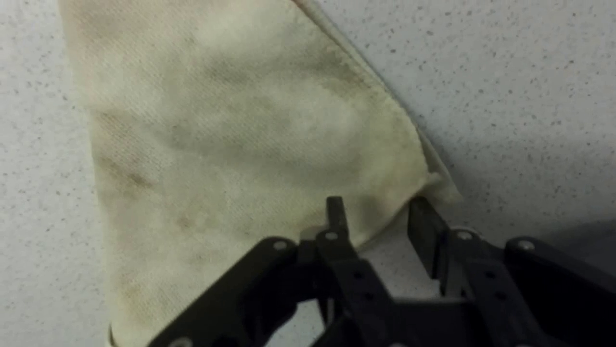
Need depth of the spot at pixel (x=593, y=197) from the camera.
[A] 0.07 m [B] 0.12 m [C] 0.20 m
C

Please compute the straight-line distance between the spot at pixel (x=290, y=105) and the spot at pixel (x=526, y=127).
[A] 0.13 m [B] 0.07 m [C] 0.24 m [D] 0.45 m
A

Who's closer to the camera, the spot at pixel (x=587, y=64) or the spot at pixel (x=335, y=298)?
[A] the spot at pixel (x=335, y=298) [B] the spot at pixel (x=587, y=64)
A

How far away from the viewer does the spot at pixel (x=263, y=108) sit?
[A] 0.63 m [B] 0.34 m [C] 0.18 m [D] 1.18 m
C

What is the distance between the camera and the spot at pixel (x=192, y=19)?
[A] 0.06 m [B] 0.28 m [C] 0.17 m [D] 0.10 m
C

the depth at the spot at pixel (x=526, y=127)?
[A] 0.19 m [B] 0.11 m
A

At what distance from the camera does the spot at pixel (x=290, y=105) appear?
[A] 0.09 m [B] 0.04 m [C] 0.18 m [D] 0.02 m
C

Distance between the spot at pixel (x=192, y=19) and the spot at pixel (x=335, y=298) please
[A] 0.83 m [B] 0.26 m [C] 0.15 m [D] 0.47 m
C

